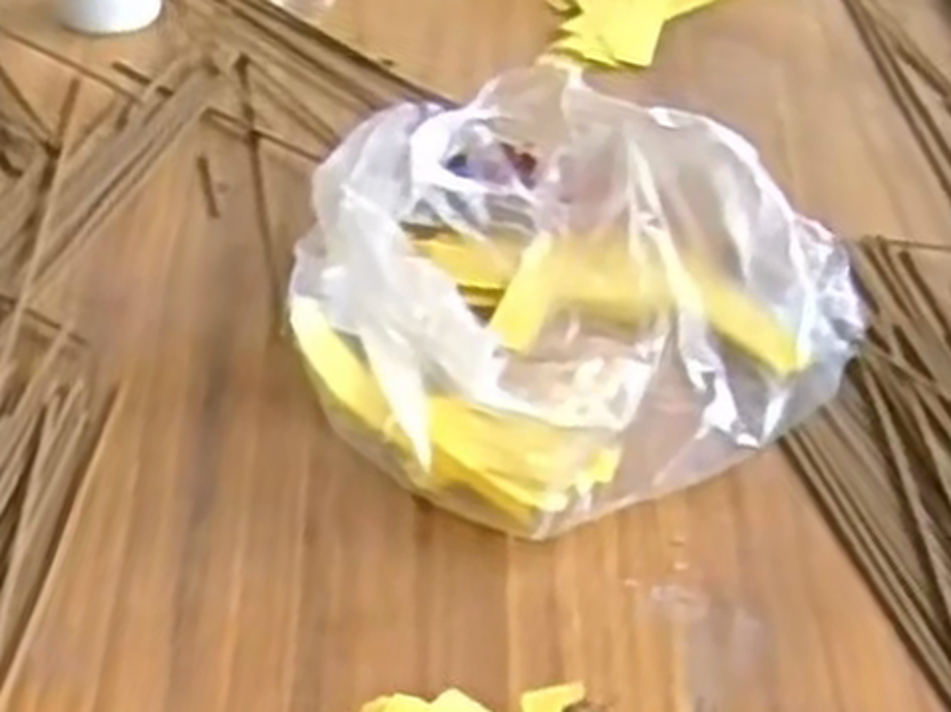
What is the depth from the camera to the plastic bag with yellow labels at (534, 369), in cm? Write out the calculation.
Edge pixels: (285, 300), (862, 300)
Actual size across the view: about 23.6 cm
Apparent size = 862 - 285 = 577 px
Focal length: about 1590 px
Depth = focal length * actual size / apparent size = 1590 * 23.6 / 577 = 65.0 cm
